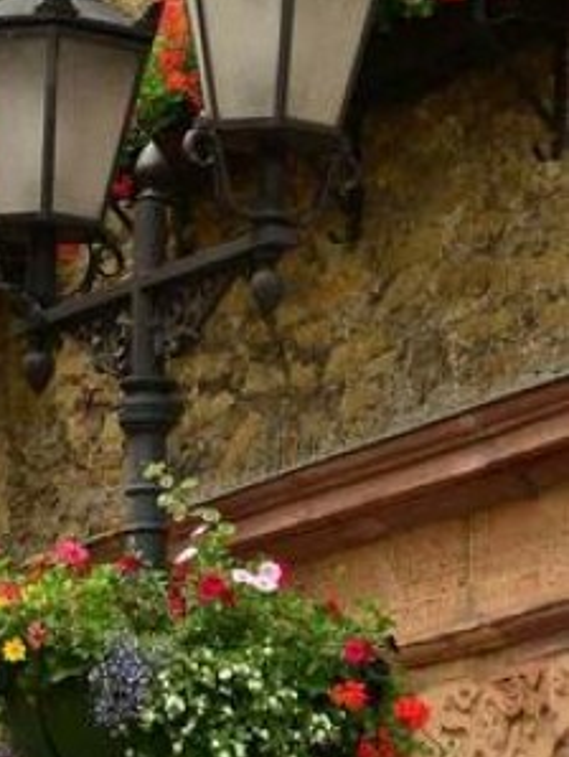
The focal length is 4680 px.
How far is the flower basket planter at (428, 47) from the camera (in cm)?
1234.7
